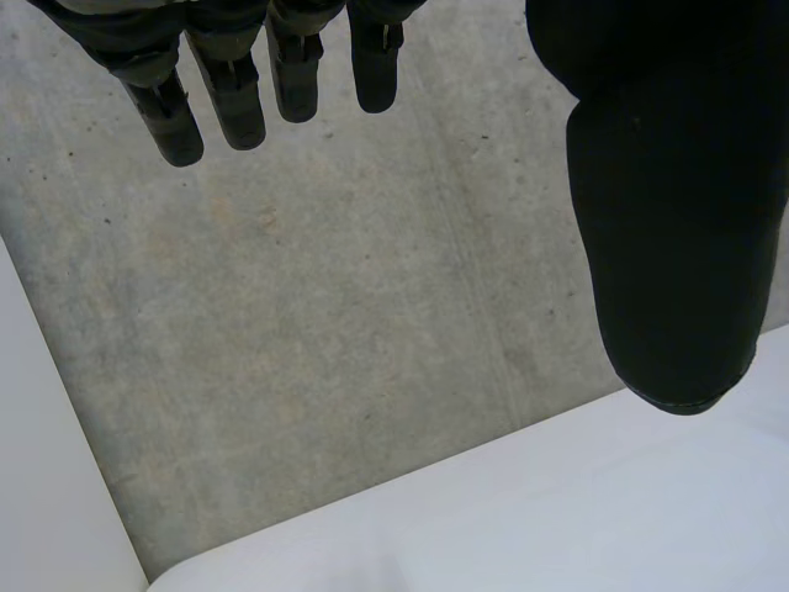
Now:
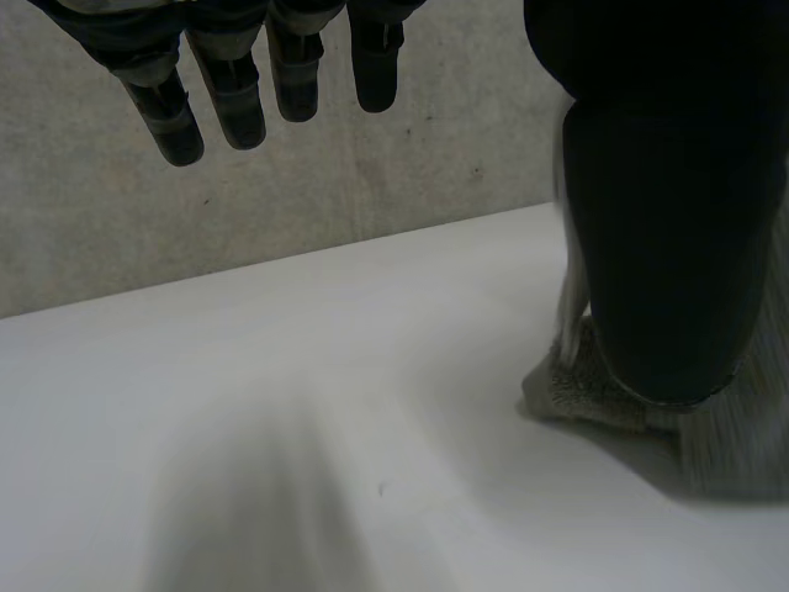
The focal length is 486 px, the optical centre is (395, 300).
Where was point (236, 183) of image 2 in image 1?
[392, 394]
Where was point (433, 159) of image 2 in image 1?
[581, 333]
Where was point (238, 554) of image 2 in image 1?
out of view
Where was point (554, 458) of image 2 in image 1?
out of view
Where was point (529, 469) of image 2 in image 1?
out of view
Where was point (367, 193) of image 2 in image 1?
[519, 379]
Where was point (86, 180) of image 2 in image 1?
[265, 417]
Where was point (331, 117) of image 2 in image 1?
[473, 316]
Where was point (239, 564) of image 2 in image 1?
out of view
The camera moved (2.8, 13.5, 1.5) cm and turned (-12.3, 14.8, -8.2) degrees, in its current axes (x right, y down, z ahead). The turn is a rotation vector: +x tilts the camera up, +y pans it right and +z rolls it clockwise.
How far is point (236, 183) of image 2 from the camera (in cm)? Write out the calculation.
Same point in image 1: (392, 394)
Lens distortion: small
Corrected for the turn = (392, 394) rotated by (12.3, -14.8, 8.2) degrees = (258, 279)
Parallax in y = 279 - 183 = 96 px
Pixels from centre = 279 - 300 = -21 px
Depth = (focal length * move down - pixels from centre * move ahead) / parallax = (486 * 13.5 - (-21) * 1.5) / 96 = (6561 - (-31.5)) / 96 = 6592.5 / 96 = 68.7 cm
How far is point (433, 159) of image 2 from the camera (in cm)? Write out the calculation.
Same point in image 1: (581, 333)
Lens distortion: small
Corrected for the turn = (581, 333) rotated by (12.3, -14.8, 8.2) degrees = (449, 245)
Parallax in y = 245 - 159 = 86 px
Pixels from centre = 245 - 300 = -55 px
Depth = (focal length * move down - pixels from centre * move ahead) / parallax = (486 * 13.5 - (-55) * 1.5) / 86 = (6561 - (-82.5)) / 86 = 6643.5 / 86 = 77.2 cm
